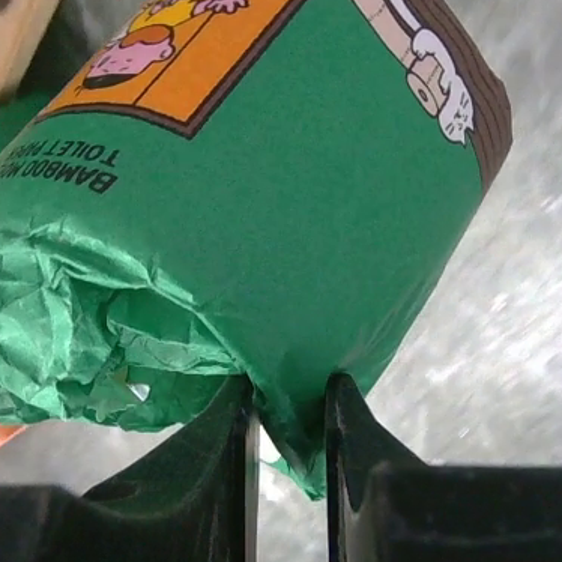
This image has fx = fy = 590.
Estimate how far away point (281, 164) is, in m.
0.121
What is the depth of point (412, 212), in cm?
14.1
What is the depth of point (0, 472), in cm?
80.9
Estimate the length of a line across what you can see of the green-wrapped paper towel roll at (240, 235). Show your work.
Real size ≈ 9.7 cm
Endpoints: (34, 123), (407, 326)
Size in pixels = √((407 - 34)² + (326 - 123)²) = 425 px
